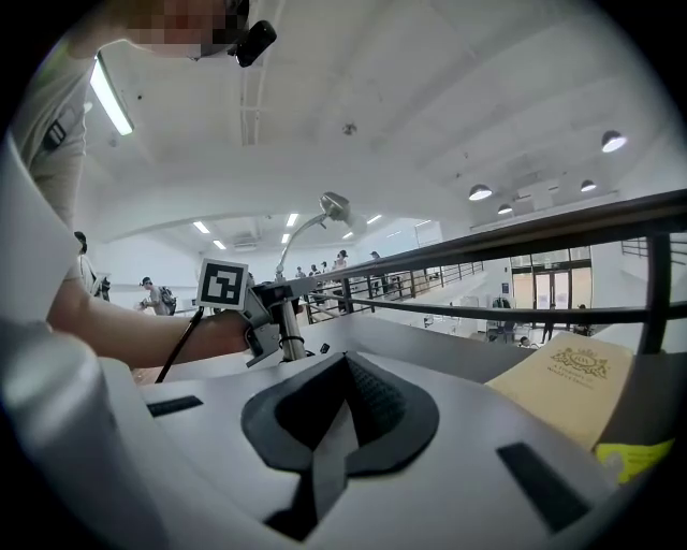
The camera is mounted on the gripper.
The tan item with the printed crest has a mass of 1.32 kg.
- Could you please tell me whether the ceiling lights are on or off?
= Switched on
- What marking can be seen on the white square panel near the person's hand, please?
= It has a black-and-white blocky square marker, similar to a fiducial tag.
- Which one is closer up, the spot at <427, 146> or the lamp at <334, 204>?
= lamp at <334, 204>
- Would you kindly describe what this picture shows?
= A fisheye view of a bright white indoor space with a dark railing, a person's arm beside a device bearing a square marker, a tan printed item, and several people in the background.
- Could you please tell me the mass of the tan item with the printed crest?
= The tan item with the printed crest has a mass of 1.32 kg.
